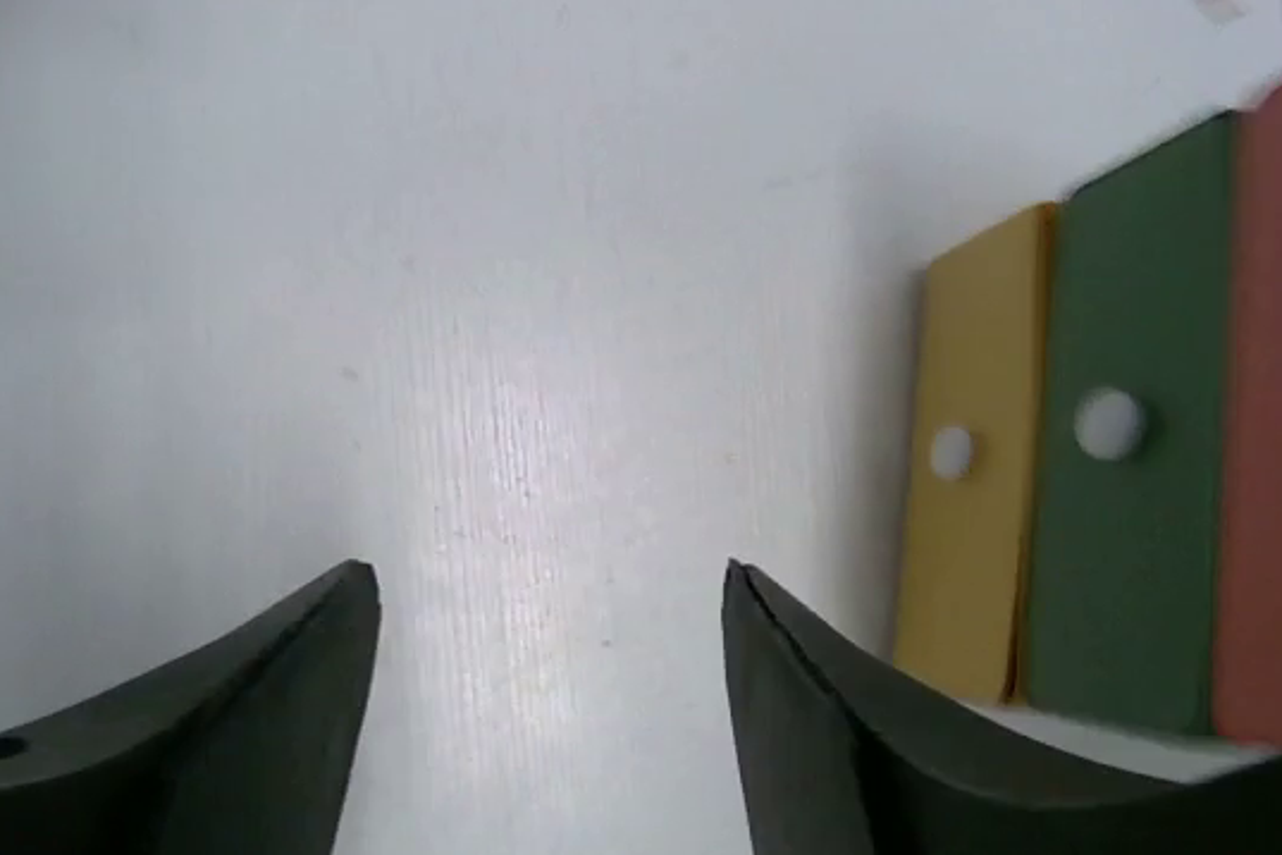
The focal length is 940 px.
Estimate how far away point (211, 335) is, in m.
0.325
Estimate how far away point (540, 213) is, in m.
0.361
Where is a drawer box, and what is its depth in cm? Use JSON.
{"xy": [1125, 521], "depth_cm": 27.9}
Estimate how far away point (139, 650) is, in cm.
31.2
